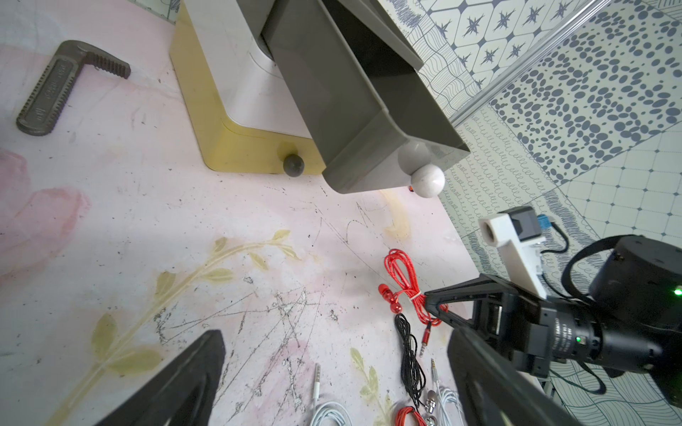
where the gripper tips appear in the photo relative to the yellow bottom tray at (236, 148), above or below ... below
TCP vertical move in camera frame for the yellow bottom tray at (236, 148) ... up
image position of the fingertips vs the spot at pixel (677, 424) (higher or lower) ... higher
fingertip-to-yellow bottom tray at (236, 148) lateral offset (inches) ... 4.3 to the left
